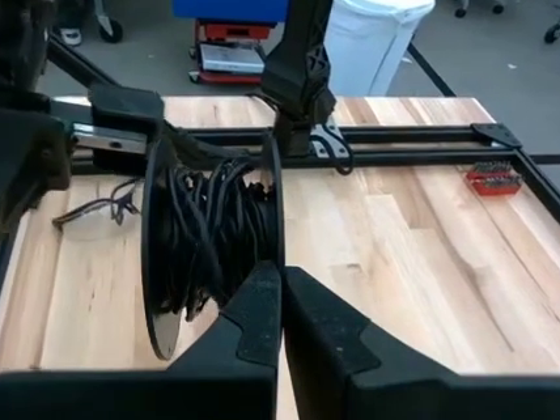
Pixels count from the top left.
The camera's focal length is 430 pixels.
| depth margin pixel (537, 198) over pixel (469, 323) (inches) | 6.7 |
| camera depth of pixel (254, 55) (inches) | 82.8 |
| shallower of pixel (283, 128) and pixel (123, 250) | pixel (123, 250) |
| depth at pixel (551, 242) (inches) | 23.8 |
